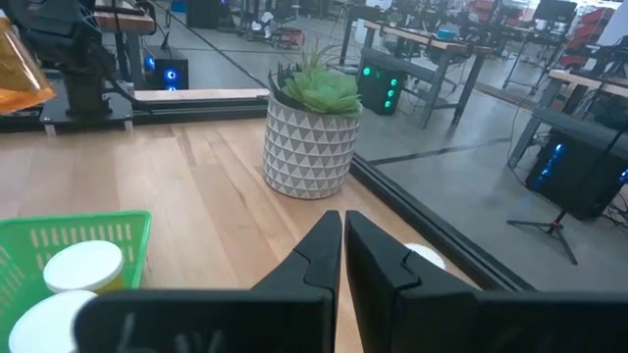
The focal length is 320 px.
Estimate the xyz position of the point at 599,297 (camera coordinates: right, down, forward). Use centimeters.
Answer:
(3.1, 1.3, 3.4)

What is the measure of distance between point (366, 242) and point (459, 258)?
1.145 feet

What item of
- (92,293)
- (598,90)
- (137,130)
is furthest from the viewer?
(598,90)

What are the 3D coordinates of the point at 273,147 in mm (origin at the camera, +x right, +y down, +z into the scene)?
(-54, -38, 433)

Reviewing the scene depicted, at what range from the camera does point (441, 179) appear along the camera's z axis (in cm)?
257.7

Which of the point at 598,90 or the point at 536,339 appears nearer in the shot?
the point at 536,339

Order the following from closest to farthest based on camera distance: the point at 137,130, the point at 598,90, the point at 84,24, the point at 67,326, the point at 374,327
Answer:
the point at 374,327
the point at 67,326
the point at 84,24
the point at 137,130
the point at 598,90

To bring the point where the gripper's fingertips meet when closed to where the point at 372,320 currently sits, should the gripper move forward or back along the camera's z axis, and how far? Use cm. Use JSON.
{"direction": "back", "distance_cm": 3.3}

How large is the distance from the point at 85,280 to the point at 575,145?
121.45 inches

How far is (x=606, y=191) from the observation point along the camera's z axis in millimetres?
2312

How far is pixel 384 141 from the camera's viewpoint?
305.6 centimetres

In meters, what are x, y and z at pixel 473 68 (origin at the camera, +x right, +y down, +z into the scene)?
(1.879, -1.259, 3.700)

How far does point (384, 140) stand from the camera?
3056mm

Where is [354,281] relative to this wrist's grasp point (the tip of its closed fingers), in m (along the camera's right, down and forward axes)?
(0.002, 0.012, -0.017)

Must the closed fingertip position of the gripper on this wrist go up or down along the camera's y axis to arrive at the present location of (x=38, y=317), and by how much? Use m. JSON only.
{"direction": "down", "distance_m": 0.066}

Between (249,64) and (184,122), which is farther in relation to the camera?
(249,64)

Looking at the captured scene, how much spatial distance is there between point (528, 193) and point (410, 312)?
308.3 cm

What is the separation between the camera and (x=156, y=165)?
0.468m

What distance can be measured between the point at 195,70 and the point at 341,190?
3199 mm

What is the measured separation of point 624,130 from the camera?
85.34 inches

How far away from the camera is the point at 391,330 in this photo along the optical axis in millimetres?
64

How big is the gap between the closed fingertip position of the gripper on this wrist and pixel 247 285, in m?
0.233

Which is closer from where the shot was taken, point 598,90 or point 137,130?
point 137,130

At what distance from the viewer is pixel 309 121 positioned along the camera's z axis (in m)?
0.393

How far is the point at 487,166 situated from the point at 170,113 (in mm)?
3001

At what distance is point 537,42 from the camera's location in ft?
11.482

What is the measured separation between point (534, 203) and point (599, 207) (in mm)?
463
